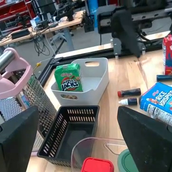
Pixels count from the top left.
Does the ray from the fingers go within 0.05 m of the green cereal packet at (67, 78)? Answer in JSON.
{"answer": false}
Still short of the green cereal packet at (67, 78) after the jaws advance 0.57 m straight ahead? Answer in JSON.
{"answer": false}
